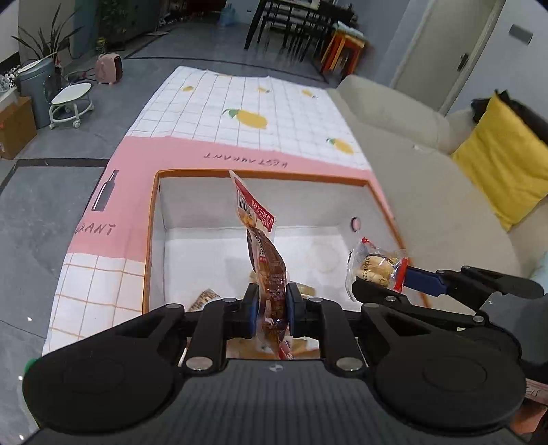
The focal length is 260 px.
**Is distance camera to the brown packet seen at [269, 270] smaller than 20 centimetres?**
yes

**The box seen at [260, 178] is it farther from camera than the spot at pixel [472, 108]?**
no

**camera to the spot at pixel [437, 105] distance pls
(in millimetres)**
Maybe 2174 millimetres.

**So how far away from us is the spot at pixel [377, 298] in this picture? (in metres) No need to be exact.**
The depth is 0.17 metres.

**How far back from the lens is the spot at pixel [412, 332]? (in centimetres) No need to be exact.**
About 8 centimetres.

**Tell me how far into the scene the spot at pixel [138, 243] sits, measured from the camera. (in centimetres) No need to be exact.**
Looks like 32 centimetres.

